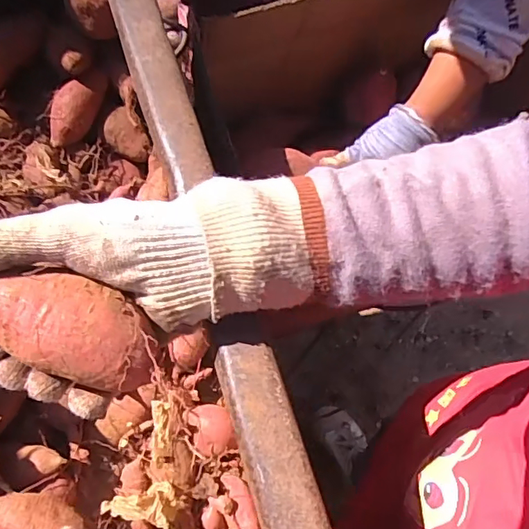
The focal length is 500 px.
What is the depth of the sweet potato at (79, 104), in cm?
63.9
